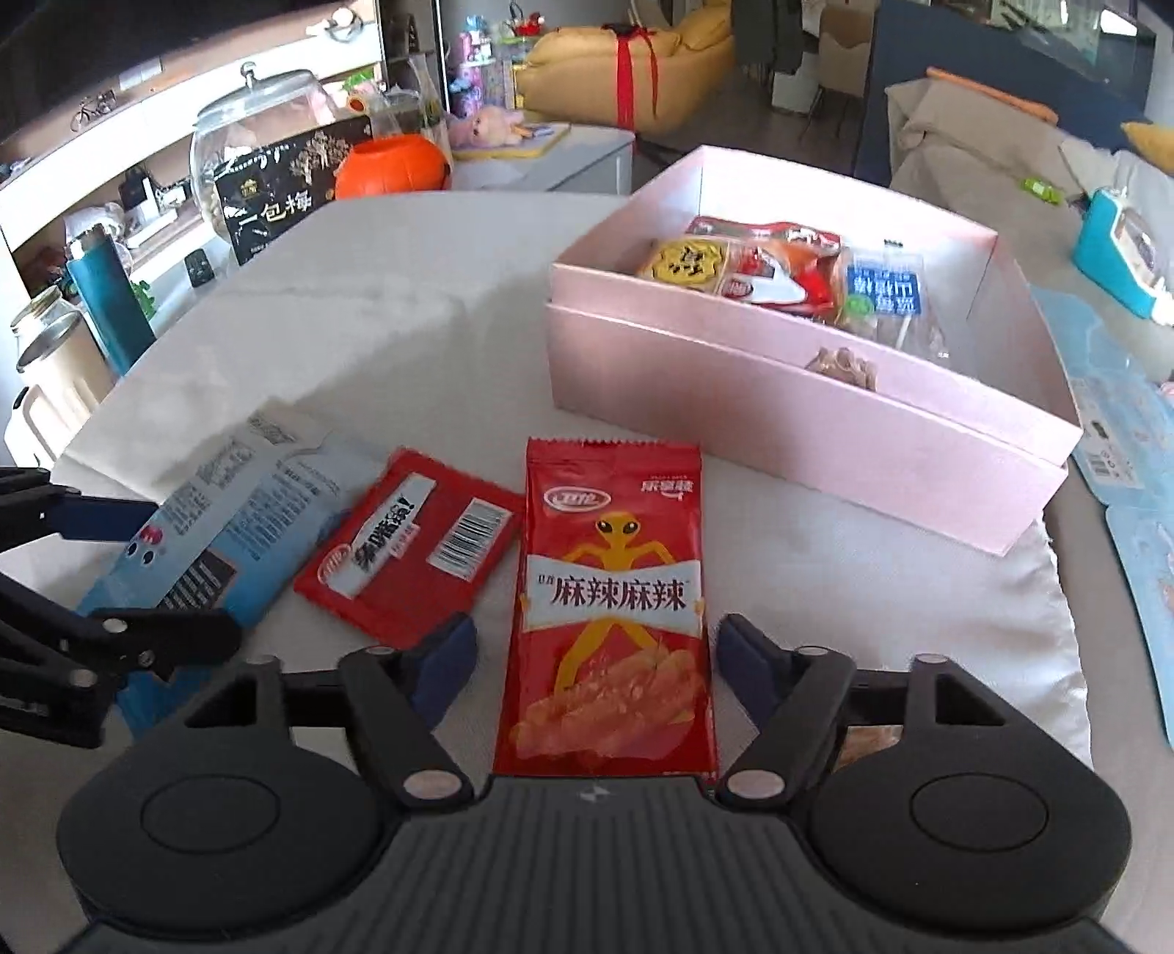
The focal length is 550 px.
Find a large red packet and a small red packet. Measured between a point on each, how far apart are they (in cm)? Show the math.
Large red packet: at (609, 650), depth ≈ 13.8 cm
Small red packet: at (409, 561), depth ≈ 17.4 cm
Offset in the image plane ≈ 6.8 cm
Depth offset = 17.4 - 13.8 = 3.6 cm
Total distance = √(offset in the image plane² + depth offset²) = √(6.8² + 3.6²) = 7.7 cm
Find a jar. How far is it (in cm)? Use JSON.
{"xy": [279, 107], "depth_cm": 56.0}
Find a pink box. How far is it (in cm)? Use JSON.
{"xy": [963, 452], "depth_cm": 15.1}
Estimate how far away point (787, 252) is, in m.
0.262
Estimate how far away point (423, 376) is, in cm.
24.4
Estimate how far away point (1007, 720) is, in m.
0.060
